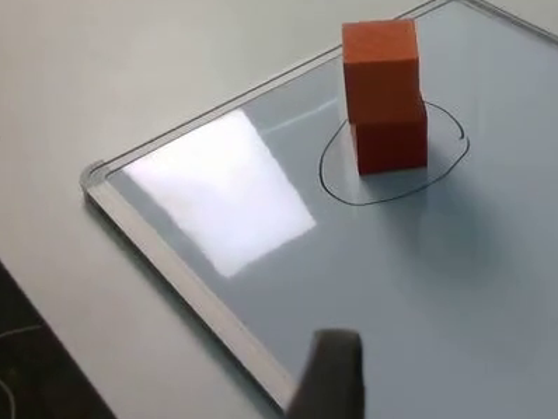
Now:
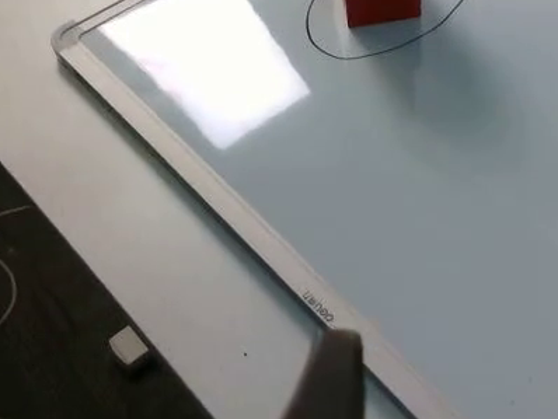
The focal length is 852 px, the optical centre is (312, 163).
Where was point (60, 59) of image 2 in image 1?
[88, 196]
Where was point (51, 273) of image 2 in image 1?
[50, 397]
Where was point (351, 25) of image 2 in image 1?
[361, 174]
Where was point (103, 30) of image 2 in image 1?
[128, 170]
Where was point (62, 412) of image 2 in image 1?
out of view
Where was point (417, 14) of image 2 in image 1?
[423, 165]
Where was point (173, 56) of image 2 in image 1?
[193, 196]
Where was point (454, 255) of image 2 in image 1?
[456, 403]
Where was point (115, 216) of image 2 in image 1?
[131, 351]
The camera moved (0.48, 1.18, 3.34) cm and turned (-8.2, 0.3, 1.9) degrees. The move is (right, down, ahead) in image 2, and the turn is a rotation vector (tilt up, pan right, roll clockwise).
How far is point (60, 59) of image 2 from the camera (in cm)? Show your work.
Same point in image 1: (88, 196)
Lens distortion: small
With the camera's turn undone = (88, 196) rotated by (8.2, -0.3, -1.9) degrees = (81, 81)
Disparity in y = 81 - 59 = 22 px
Pixels from centre = 81 - 163 = -82 px
Depth = (focal length × move down - pixels from centre × move ahead) / disparity = (852 × 1.18 - (-82) × 3.34) / 22 = (1005.36 - (-273.88)) / 22 = 1279.24 / 22 = 58.1 cm
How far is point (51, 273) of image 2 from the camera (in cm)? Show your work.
Same point in image 1: (50, 397)
Lens distortion: small
With the camera's turn undone = (50, 397) rotated by (8.2, -0.3, -1.9) degrees = (58, 279)
Disparity in x = 58 - 51 = 7 px, too small to triangulate
Depth ≈ 134.9 cm
